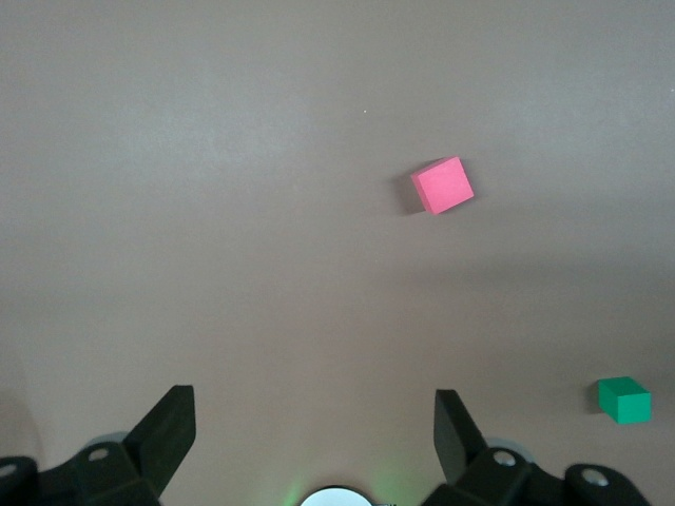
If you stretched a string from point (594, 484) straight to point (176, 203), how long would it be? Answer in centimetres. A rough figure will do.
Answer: Around 63 cm
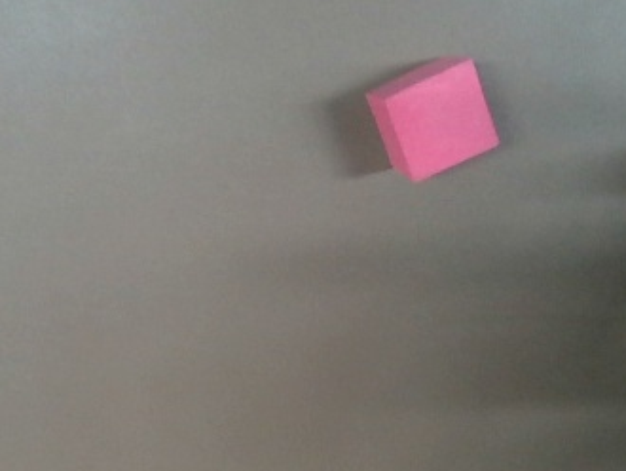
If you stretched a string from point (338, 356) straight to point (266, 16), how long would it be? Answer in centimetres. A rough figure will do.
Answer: Around 26 cm
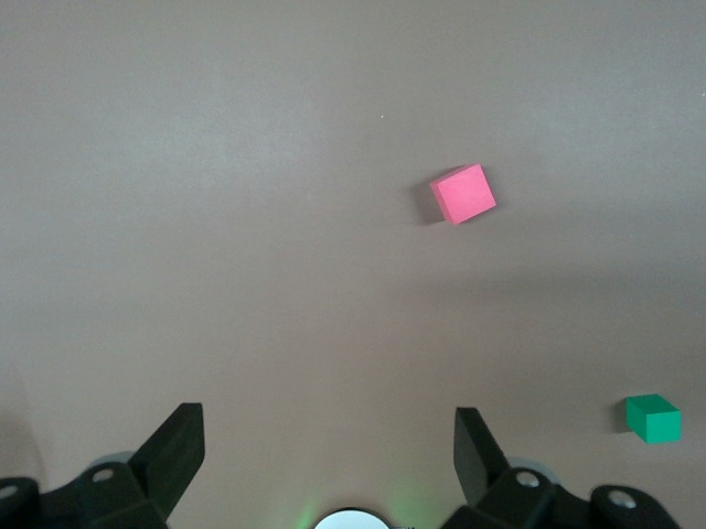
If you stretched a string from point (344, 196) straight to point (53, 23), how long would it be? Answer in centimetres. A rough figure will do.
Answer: Around 45 cm
